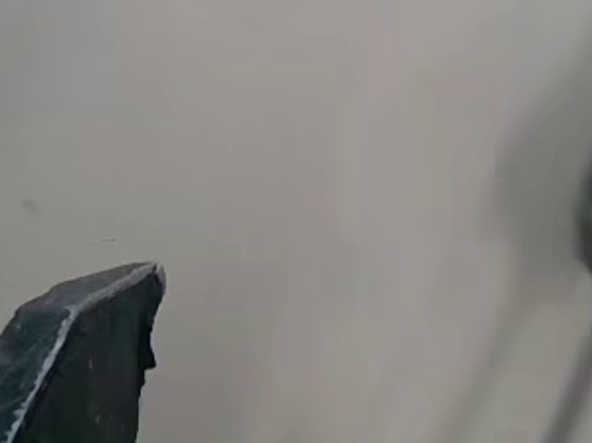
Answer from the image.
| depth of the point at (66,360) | 7.4 cm |
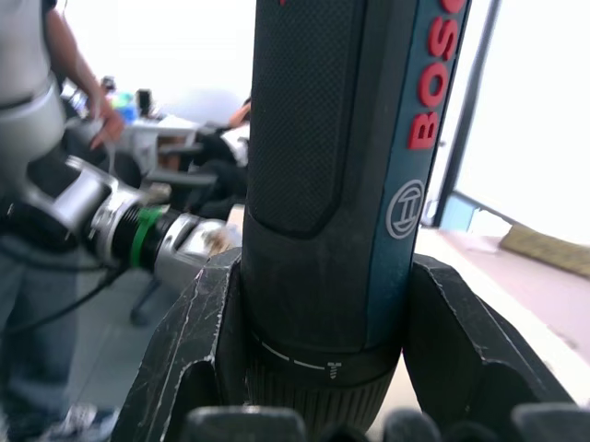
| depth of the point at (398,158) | 6.0 cm |
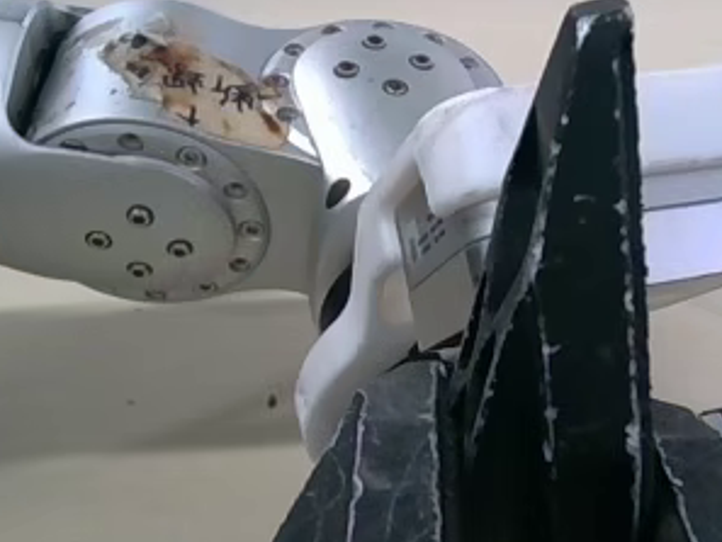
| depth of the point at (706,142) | 11.2 cm |
